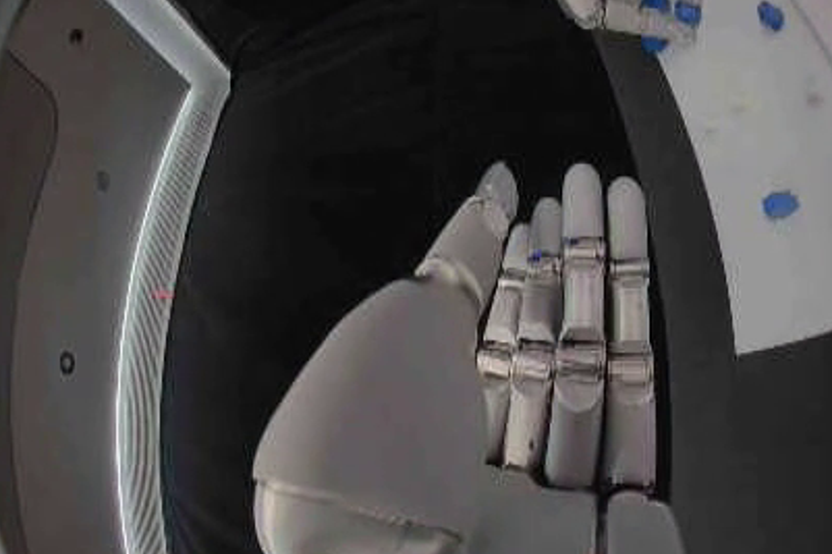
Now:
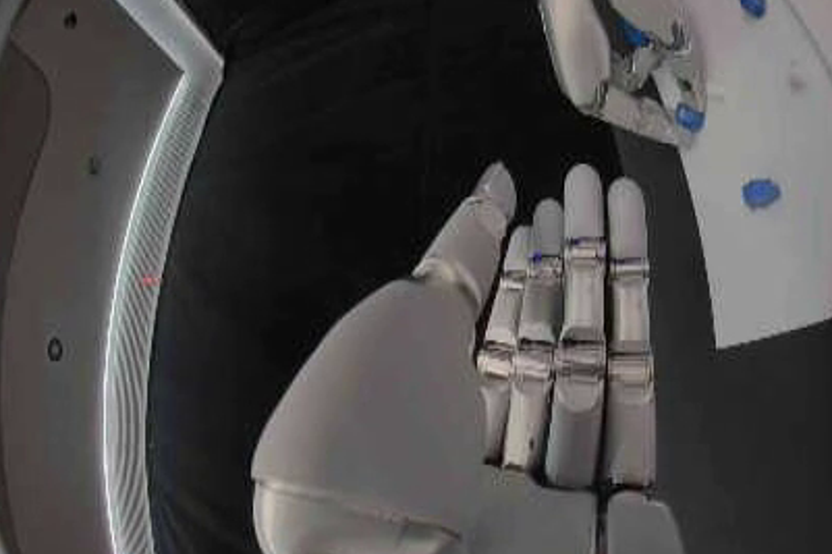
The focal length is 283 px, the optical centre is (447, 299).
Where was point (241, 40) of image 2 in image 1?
[248, 52]
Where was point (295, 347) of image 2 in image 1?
[308, 358]
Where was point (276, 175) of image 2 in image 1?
[286, 186]
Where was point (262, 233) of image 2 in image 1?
[272, 245]
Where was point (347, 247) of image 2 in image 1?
[358, 258]
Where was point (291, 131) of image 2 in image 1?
[299, 142]
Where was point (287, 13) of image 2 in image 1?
[292, 25]
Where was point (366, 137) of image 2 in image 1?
[375, 147]
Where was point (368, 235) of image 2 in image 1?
[379, 245]
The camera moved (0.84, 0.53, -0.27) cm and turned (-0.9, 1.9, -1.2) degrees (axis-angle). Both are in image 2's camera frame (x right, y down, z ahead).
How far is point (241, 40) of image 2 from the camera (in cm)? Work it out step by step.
In image 1: (248, 52)
Lens distortion: too large to triangulate
Depth ~ 105.6 cm
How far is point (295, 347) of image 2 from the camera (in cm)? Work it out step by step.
In image 1: (308, 358)
Lens distortion: too large to triangulate
Depth ~ 66.9 cm
